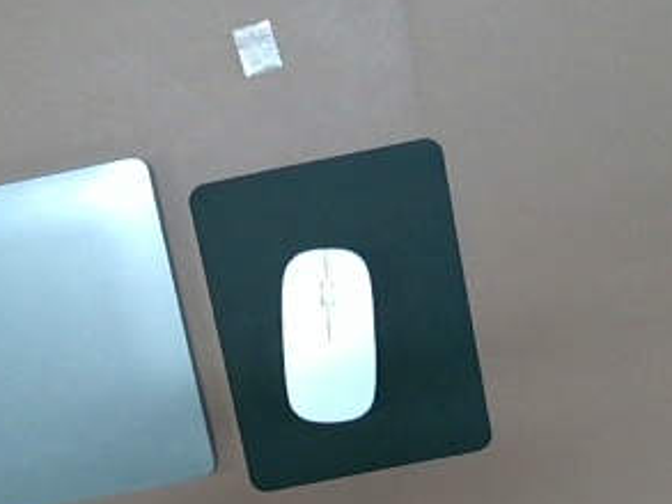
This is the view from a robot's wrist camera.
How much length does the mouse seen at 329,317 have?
Looks like 11.2 cm.

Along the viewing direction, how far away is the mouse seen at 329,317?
56.6 cm from the camera.

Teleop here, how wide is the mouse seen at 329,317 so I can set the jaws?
Somewhere near 5.9 cm.

